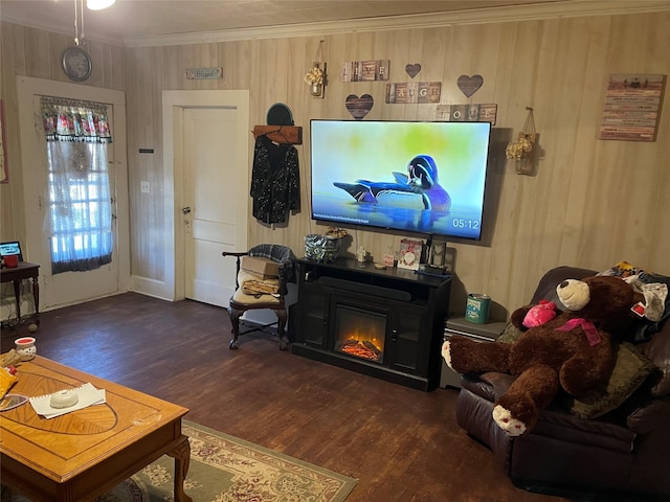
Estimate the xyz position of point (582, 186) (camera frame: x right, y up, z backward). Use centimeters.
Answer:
(159, 41, -324)

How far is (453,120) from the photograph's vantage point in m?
3.51

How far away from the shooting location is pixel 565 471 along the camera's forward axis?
2.43m

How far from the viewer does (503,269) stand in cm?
355

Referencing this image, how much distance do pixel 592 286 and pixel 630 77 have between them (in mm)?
1455

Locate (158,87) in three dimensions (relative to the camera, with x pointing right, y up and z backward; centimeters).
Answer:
(-172, 160, -490)

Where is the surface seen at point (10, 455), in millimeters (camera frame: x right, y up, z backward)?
(-1107, -699, -1718)

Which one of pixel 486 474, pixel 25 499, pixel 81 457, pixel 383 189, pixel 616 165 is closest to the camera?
pixel 81 457

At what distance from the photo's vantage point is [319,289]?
3873 mm

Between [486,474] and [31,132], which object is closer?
[486,474]

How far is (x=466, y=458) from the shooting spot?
2707 mm

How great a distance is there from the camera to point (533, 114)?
3309mm

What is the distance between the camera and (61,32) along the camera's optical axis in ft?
14.6

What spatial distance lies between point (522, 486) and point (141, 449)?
1.81 meters

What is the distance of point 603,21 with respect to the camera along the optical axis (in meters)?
3.05

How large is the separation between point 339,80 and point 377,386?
2.36 meters

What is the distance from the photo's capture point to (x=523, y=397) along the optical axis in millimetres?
2236

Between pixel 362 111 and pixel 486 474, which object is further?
pixel 362 111

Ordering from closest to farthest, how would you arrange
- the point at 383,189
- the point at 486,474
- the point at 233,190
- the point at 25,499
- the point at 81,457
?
the point at 81,457, the point at 25,499, the point at 486,474, the point at 383,189, the point at 233,190

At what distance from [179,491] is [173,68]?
3.94 metres

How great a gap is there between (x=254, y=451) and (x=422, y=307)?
146 centimetres

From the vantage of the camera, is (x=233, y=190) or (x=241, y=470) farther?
(x=233, y=190)

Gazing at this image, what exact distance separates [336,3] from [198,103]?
1819 mm
